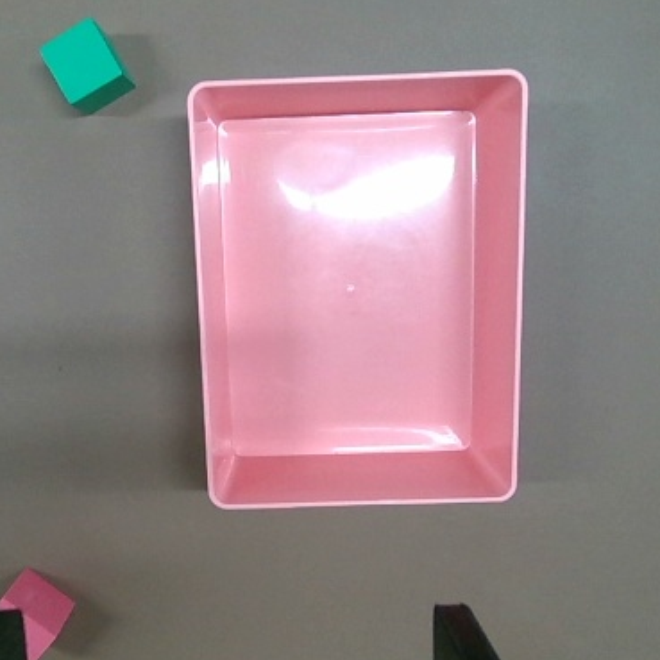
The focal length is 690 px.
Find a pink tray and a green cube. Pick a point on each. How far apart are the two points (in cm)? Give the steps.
Pink tray: pixel (356, 201), depth ≈ 58.7 cm
Green cube: pixel (83, 61), depth ≈ 52.5 cm
Gap in the image plane ≈ 23.5 cm
Depth gap = 58.7 - 52.5 = 6.2 cm
Total distance = sqrt(gap in the image plane^2 + depth gap^2) = sqrt(23.5^2 + 6.2^2) = 24.3 cm
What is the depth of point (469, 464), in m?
0.595
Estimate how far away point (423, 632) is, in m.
0.668
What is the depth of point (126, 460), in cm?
64.1
